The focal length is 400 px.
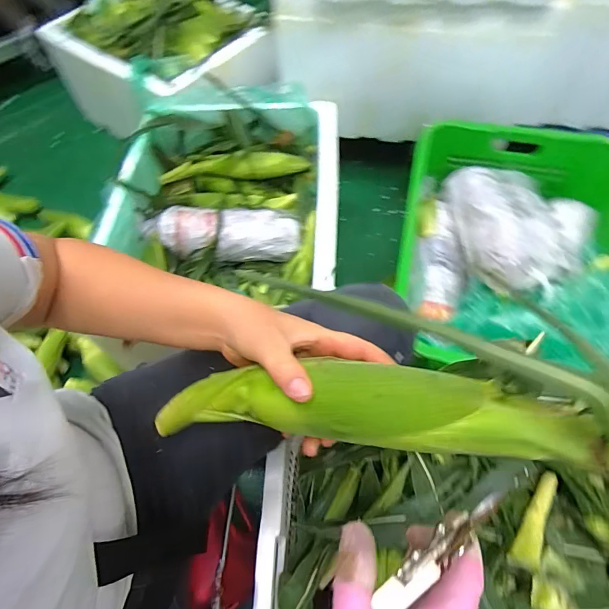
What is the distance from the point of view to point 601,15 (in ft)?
2.797

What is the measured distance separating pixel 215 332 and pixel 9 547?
19.9 cm

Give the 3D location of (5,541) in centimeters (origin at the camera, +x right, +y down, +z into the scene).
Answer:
(-14.3, 11.3, 19.3)

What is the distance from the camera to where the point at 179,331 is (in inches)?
14.89

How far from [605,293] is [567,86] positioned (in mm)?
636

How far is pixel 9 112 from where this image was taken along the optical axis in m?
1.631

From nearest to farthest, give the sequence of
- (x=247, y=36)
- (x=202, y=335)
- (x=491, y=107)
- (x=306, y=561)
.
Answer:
(x=202, y=335)
(x=306, y=561)
(x=491, y=107)
(x=247, y=36)

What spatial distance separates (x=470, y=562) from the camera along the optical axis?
265 mm

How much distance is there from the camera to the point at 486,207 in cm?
78.5

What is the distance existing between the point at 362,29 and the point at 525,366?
0.946 metres

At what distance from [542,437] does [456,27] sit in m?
0.953

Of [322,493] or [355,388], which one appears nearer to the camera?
[355,388]

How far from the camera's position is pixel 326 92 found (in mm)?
1069

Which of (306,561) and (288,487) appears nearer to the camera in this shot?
(306,561)

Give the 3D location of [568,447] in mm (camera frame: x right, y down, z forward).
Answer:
(139, 76, 214)

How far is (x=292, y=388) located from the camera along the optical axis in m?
0.285

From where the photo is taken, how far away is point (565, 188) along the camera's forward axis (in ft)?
3.174

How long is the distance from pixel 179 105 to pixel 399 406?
38.43 inches

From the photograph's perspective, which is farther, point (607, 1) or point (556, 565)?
point (607, 1)

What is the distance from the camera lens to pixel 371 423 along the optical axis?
26.5cm

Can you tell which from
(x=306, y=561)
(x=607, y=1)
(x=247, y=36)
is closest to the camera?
(x=306, y=561)

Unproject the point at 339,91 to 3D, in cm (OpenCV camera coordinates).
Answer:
(9.1, -55.6, 105.6)

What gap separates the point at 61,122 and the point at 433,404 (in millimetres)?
1863
